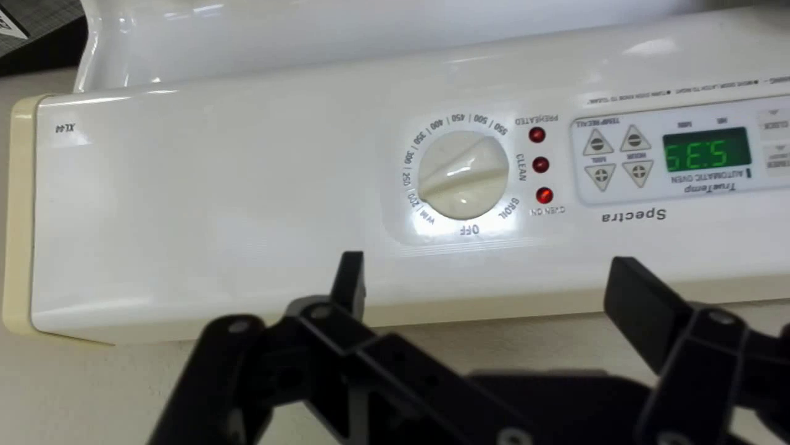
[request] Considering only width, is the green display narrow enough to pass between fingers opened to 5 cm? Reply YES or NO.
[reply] YES
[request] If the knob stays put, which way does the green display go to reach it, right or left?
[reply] left
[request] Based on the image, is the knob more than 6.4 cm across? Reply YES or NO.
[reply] NO
